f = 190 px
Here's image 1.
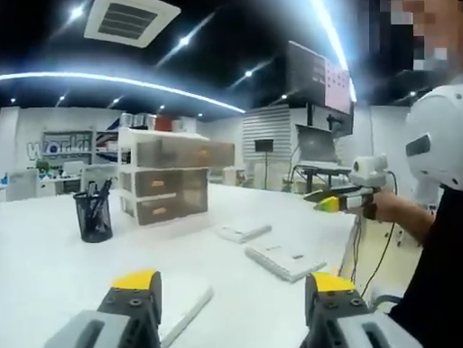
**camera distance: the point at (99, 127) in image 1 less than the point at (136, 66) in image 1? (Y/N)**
N.

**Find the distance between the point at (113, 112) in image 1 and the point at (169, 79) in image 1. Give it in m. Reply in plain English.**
Going straight from the point at (113, 112) in image 1 to the point at (169, 79) in image 1 covers 2.32 meters.

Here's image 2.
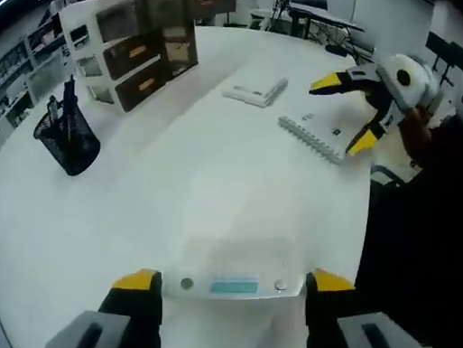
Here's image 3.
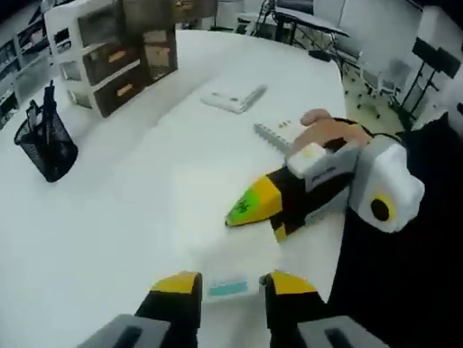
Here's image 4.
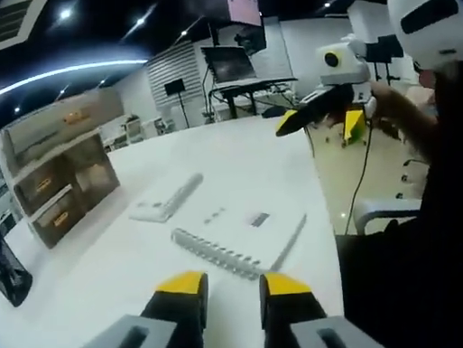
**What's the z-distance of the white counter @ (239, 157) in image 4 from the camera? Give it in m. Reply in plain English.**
Seen from the camera, the white counter @ (239, 157) in image 4 lies at a depth of 0.37 meters.

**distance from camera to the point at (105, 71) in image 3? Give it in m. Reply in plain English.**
The image puts the point at (105, 71) in image 3 at a depth of 0.23 meters.

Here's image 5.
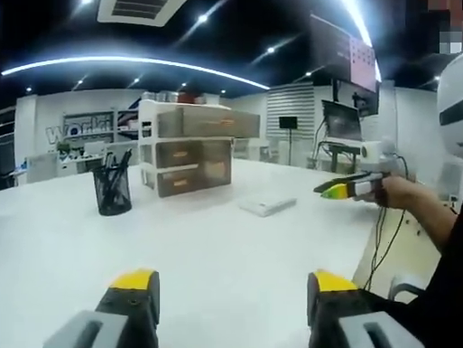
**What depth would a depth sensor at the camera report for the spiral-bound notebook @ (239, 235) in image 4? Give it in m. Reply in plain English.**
As far as I can tell, the spiral-bound notebook @ (239, 235) in image 4 is 0.16 meters from the camera.

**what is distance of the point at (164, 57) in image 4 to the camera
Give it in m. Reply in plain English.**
The point at (164, 57) in image 4 is at a depth of 4.38 meters.

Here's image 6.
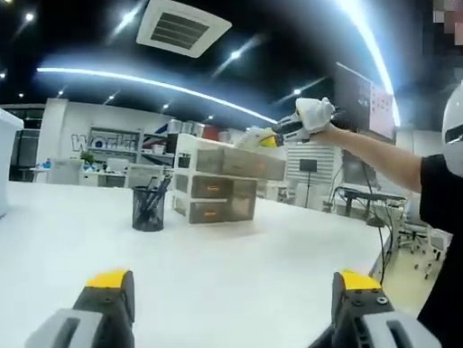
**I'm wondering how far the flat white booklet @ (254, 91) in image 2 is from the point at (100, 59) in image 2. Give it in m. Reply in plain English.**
Measured in 3D, the distance from the point at (100, 59) in image 2 to the flat white booklet @ (254, 91) in image 2 is 0.27 meters.

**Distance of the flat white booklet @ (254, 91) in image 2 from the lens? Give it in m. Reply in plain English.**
From where the picture was taken, the flat white booklet @ (254, 91) in image 2 is about 0.31 meters away.

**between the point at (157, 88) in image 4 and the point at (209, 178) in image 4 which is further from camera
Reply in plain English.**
When the point at (157, 88) in image 4 and the point at (209, 178) in image 4 are compared by camera distance, the farther is the point at (157, 88) in image 4.

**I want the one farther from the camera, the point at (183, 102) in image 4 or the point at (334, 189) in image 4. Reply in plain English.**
Given the point at (183, 102) in image 4 and the point at (334, 189) in image 4, the farther one from the lens is the point at (183, 102) in image 4.

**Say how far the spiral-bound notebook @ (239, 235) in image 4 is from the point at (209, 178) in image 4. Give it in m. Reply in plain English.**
In the real scene, the spiral-bound notebook @ (239, 235) in image 4 and the point at (209, 178) in image 4 are separated by 0.16 meters, point to point.

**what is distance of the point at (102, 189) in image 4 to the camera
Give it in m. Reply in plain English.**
Seen from the camera, the point at (102, 189) in image 4 lies at a depth of 0.34 meters.

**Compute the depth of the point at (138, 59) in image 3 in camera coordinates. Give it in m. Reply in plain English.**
The camera sees the point at (138, 59) in image 3 at a depth of 0.28 meters.

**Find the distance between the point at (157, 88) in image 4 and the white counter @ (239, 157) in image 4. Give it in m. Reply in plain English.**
The 3D distance between the point at (157, 88) in image 4 and the white counter @ (239, 157) in image 4 comes to 5.44 meters.

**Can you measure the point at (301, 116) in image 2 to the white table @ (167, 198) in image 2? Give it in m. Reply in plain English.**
The estimated distance from the white table @ (167, 198) in image 2 to the point at (301, 116) in image 2 is 0.22 meters.

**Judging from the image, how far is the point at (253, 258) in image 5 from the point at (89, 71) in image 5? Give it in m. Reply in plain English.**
The real-world distance between the point at (253, 258) in image 5 and the point at (89, 71) in image 5 is approximately 4.98 meters.

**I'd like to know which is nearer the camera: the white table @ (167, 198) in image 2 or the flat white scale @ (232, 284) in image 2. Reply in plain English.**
Between the flat white scale @ (232, 284) in image 2 and the white table @ (167, 198) in image 2, the nearer to the camera turns out to be the flat white scale.

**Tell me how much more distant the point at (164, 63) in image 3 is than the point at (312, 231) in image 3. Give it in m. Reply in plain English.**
The depth offset of the point at (164, 63) in image 3 relative to the point at (312, 231) in image 3 is 0.16 meters.

